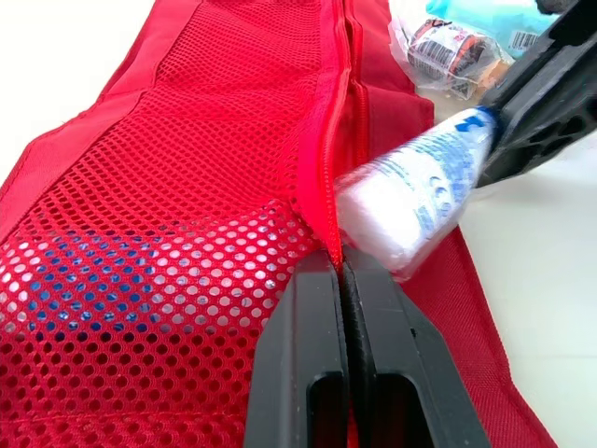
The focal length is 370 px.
How far back from the lens is the spot at pixel (316, 224)? Report lengths in cm.
I'd say 10.4cm.
What's the depth to the spot at pixel (189, 375)? Report lengths in cm.
8.7cm from the camera.
how far apart the small wrapped packet @ (449, 56) and the spot at pixel (189, 375)
Report lengths in cm.
Straight line: 19.3cm.
If I'm looking through this camera, how far away is the small wrapped packet @ (449, 56)? Report lengths in cm.
It's about 19.2cm away.
Determine whether the spot at pixel (249, 32) or the spot at pixel (466, 317) is closer to the camera.
Pretty sure it's the spot at pixel (466, 317).
Could you tell me how far apart the spot at pixel (249, 32) and the spot at pixel (466, 317) really are? Report lengths in cm.
About 18.8cm apart.
Who's closer to the camera, the spot at pixel (541, 337) or the spot at pixel (25, 127)?
The spot at pixel (541, 337), I think.
